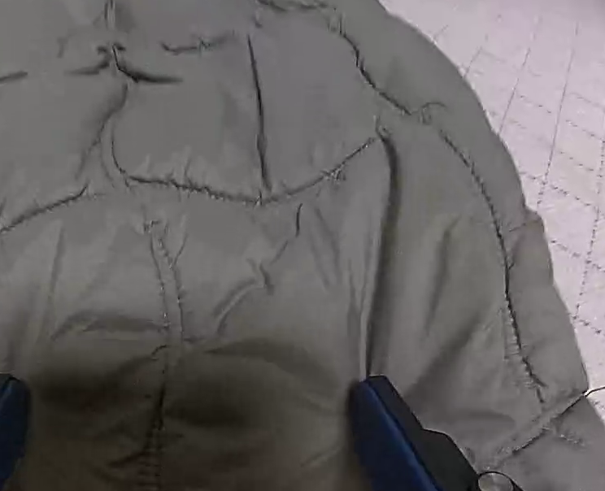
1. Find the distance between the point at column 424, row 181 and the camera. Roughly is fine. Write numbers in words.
five inches
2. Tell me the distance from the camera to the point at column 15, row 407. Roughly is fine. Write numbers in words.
three inches
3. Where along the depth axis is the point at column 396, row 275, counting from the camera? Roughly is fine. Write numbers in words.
five inches
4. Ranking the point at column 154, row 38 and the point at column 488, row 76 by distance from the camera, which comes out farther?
the point at column 488, row 76
